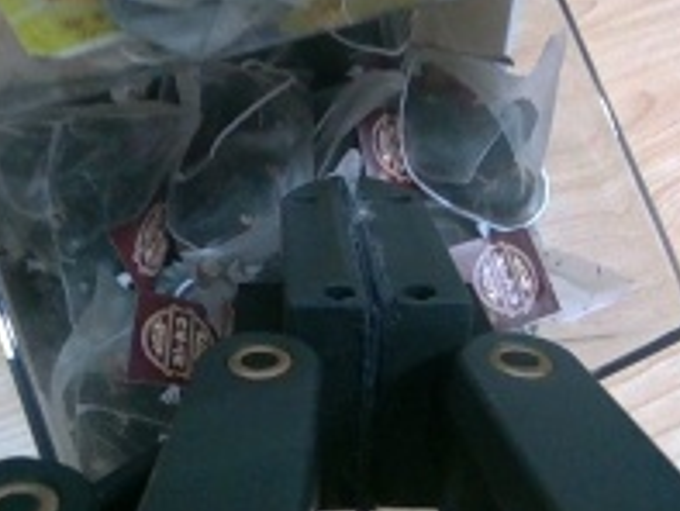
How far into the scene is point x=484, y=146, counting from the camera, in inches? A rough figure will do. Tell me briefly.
Point x=484, y=146 appears at a camera distance of 6 in.
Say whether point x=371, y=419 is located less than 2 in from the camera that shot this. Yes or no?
no
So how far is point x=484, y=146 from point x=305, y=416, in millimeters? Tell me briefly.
Between point x=484, y=146 and point x=305, y=416, the distance is 110 mm.
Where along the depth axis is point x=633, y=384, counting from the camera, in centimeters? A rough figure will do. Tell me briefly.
From the lens, point x=633, y=384 is about 24 cm away.
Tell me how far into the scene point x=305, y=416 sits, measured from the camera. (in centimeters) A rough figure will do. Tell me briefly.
The depth of point x=305, y=416 is 7 cm.
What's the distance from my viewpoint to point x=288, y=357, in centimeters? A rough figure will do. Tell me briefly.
Point x=288, y=357 appears at a camera distance of 8 cm.
